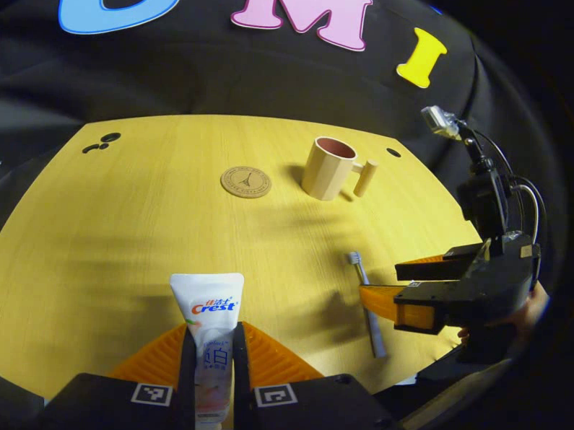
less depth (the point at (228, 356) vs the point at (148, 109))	The point at (228, 356).
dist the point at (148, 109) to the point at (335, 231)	608mm.
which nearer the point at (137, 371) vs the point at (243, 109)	The point at (137, 371).
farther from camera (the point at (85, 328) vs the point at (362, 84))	The point at (362, 84).
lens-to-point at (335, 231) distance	393mm.
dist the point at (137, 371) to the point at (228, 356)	57mm.
